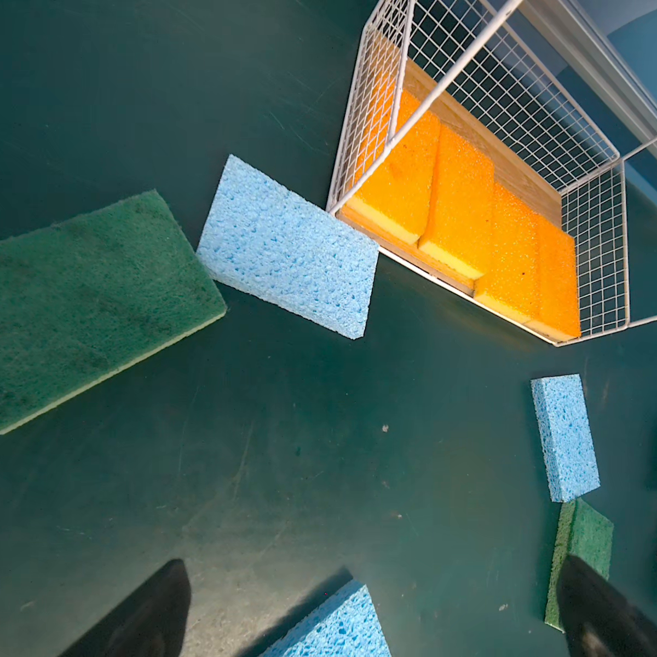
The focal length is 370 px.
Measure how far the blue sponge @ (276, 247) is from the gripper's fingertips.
The gap is 19cm.
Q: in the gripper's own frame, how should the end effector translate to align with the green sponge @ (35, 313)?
15cm left and 3cm up in the gripper's own frame.
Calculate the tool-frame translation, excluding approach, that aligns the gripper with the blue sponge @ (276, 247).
The alignment correction needed for the blue sponge @ (276, 247) in the tool frame is 6cm left and 4cm up.
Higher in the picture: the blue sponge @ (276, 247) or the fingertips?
The blue sponge @ (276, 247) is higher in the picture.
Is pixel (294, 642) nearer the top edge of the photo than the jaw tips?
No.
